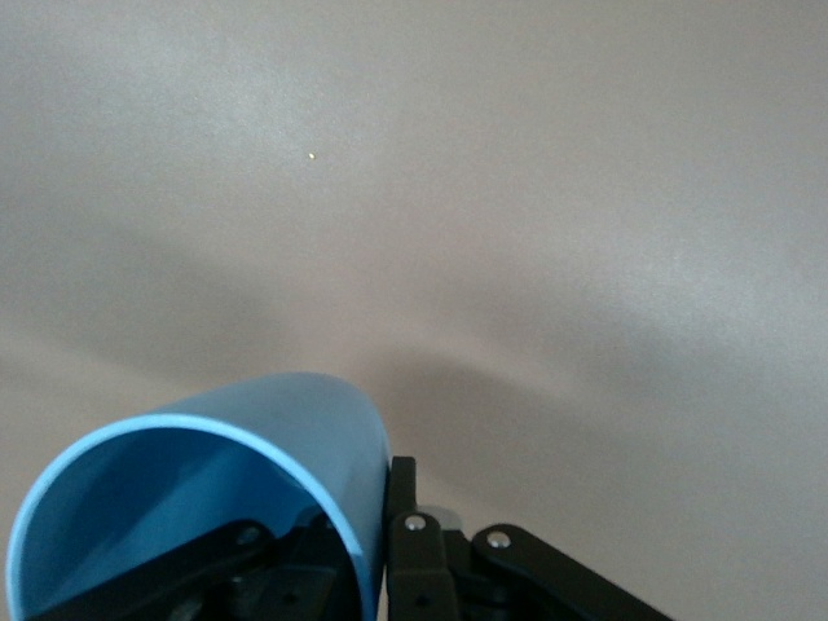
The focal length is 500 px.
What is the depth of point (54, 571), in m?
0.114
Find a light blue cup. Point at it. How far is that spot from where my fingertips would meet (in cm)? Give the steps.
Where the fingertips would meet: pixel (386, 505), depth: about 16.4 cm
Light blue cup: pixel (274, 446), depth: about 10.6 cm
Ahead = object depth - fingertip depth = 10.6 - 16.4 = -5.8 cm
Right of the fingertips: about -2.0 cm
Down from the fingertips: about -3.4 cm
Distance = sqrt(ahead^2 + right^2 + down^2) = sqrt((-5.8)^2 + (-2.0)^2 + (-3.4)^2) = 7.0 cm
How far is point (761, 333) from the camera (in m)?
0.293
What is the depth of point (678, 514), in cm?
31.7
